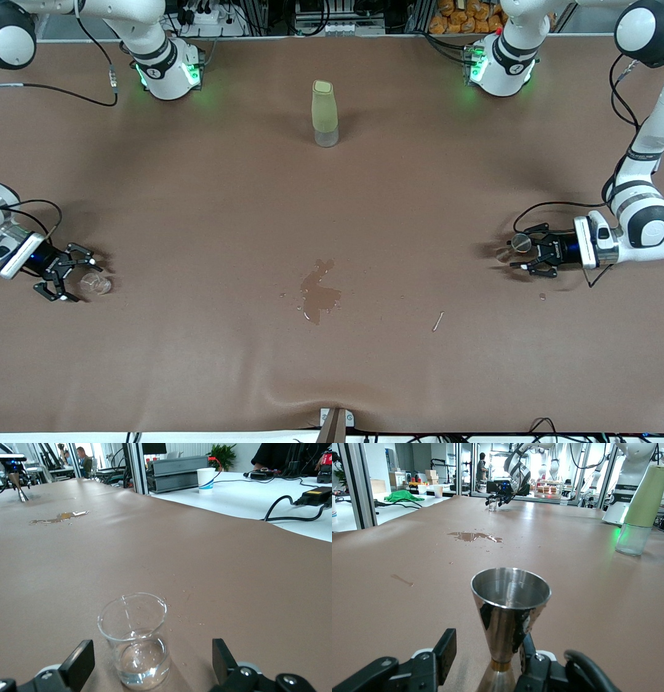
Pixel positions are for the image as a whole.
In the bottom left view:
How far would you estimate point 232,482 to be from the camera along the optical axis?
939mm

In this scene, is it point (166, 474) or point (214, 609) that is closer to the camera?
point (214, 609)

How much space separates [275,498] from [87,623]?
65.5cm

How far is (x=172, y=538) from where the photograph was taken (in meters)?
0.397

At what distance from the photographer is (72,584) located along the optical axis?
0.941 ft

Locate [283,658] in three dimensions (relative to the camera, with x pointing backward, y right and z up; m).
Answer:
(-0.164, 0.096, -0.074)

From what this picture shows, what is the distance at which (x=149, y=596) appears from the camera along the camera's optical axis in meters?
0.250

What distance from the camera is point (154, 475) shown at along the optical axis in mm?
819

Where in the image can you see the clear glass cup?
(136, 644)

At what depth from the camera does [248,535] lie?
378mm

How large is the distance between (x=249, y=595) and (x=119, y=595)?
15.8 cm

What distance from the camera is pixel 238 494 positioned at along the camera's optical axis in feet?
2.368

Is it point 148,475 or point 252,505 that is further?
point 148,475

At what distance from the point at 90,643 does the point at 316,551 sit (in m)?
0.336

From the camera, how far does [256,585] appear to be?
9.72 inches

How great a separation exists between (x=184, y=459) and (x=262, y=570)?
0.722 meters

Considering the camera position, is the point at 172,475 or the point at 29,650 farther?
the point at 172,475

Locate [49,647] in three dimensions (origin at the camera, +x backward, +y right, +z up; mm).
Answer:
(-195, -115, -78)
